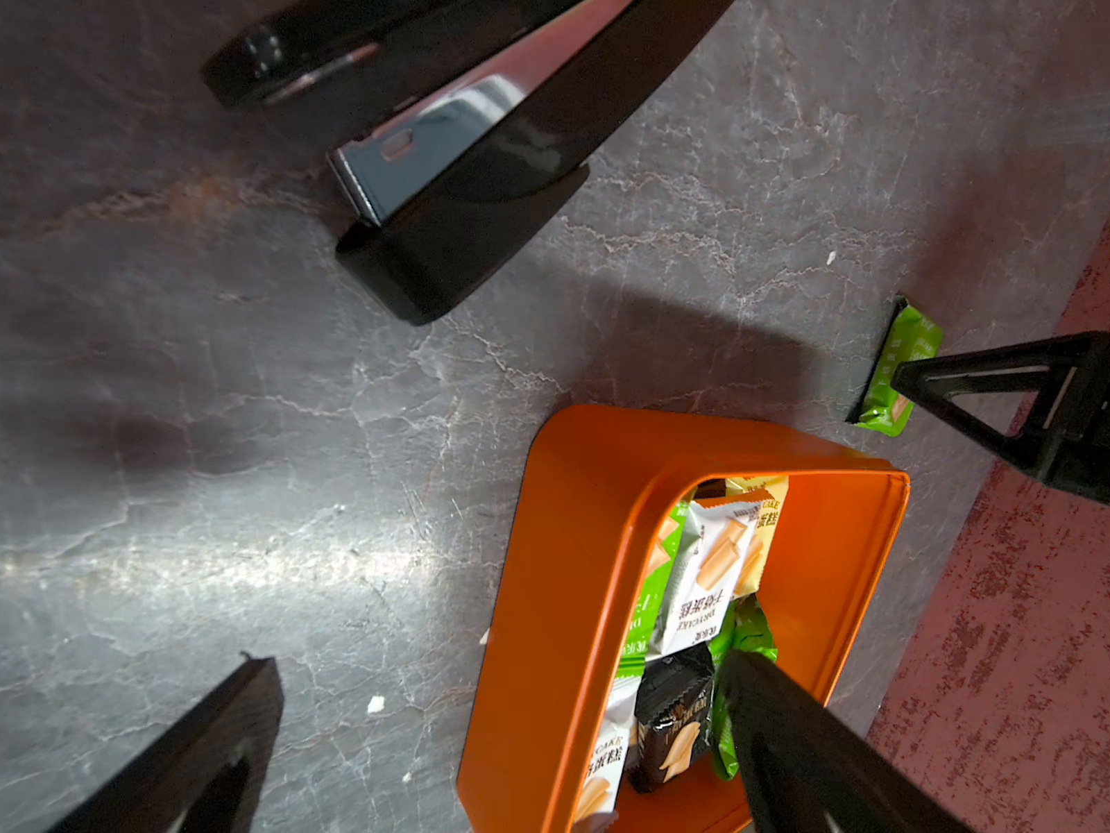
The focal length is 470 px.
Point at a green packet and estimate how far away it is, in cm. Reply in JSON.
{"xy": [913, 342], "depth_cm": 28.6}
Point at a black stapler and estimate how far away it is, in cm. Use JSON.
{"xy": [469, 169], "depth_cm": 10.9}
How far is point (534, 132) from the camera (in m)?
0.115
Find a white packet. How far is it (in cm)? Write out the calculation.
Location: (719, 527)
Endpoints: (679, 650), (729, 499)
Span in pixels = √((729 − 679)² + (650 − 499)²) = 159 px
Real span ≈ 7.0 cm
Distance = focal length × real span / span in pixels = 470 × 7.0 / 159 = 20.7 cm
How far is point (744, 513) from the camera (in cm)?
20.0
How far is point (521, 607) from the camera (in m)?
0.175
